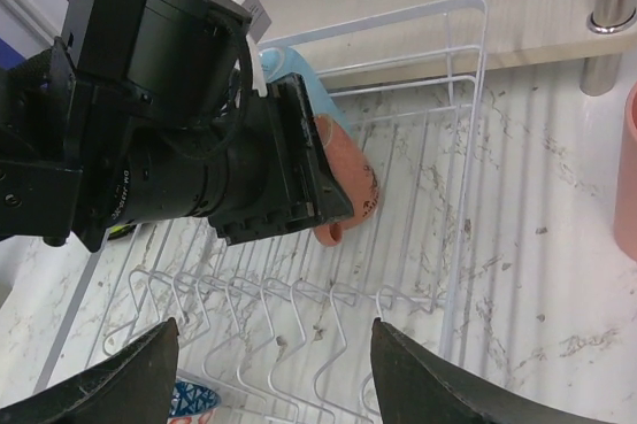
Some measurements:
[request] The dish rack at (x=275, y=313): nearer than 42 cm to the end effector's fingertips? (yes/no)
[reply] yes
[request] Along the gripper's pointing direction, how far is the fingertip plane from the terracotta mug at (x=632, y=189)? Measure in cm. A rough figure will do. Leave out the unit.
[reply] 12
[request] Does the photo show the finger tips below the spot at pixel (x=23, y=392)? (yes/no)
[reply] no
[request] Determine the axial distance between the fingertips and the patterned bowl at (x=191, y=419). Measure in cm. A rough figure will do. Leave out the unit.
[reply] 4
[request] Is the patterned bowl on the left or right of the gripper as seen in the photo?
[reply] left
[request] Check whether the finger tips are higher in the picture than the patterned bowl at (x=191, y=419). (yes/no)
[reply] yes
